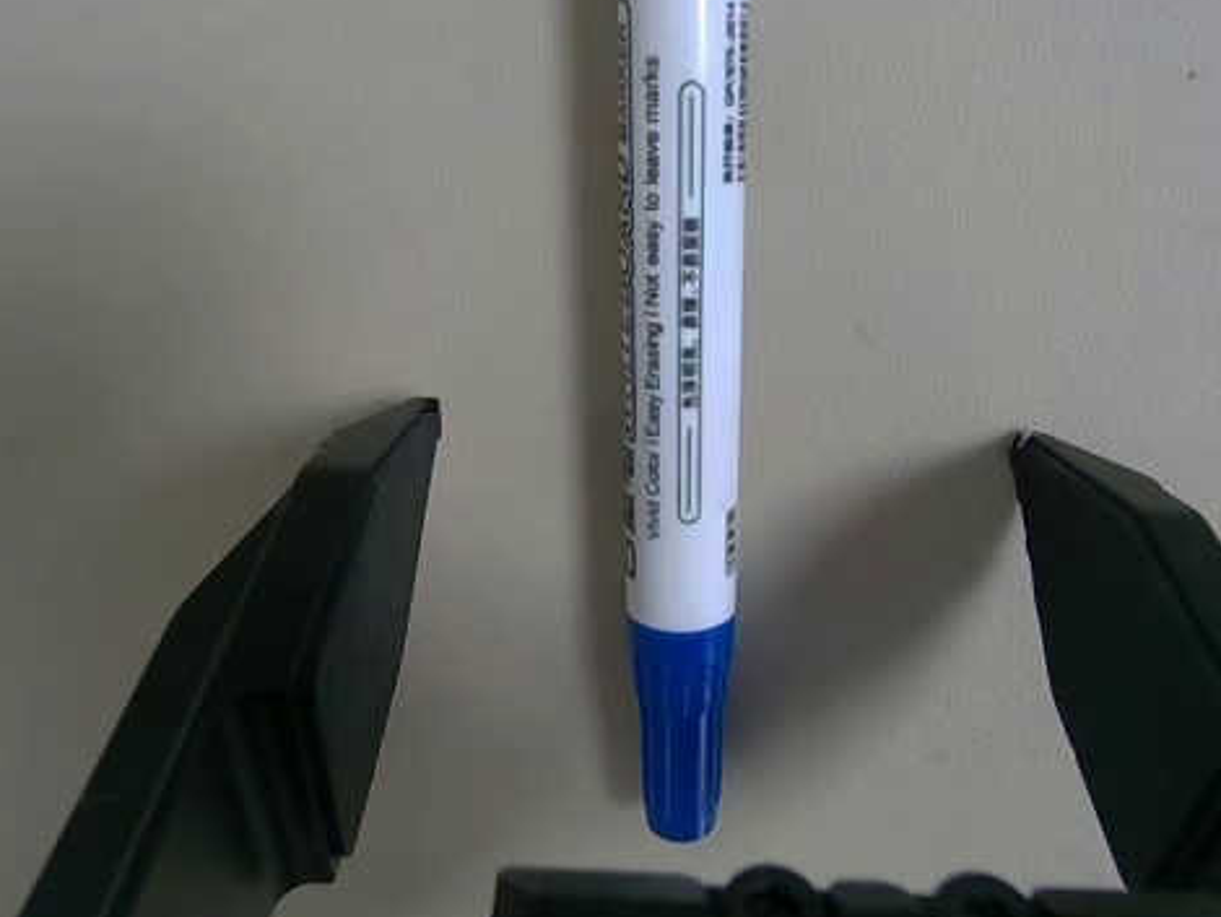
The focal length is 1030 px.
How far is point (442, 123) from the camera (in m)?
0.129
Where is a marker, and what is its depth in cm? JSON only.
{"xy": [681, 292], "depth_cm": 11.7}
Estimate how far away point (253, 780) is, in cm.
8.4
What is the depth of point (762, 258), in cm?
13.0
